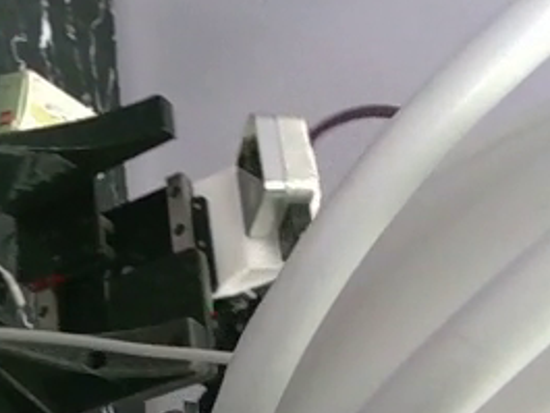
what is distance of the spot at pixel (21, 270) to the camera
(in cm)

43.2 centimetres

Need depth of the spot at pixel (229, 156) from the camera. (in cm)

90.4 centimetres

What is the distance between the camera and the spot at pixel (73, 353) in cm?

35.7 centimetres

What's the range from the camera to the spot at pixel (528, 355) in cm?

7.9 centimetres

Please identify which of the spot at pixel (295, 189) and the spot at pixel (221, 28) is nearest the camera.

the spot at pixel (295, 189)

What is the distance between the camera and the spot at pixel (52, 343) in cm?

35.2 centimetres

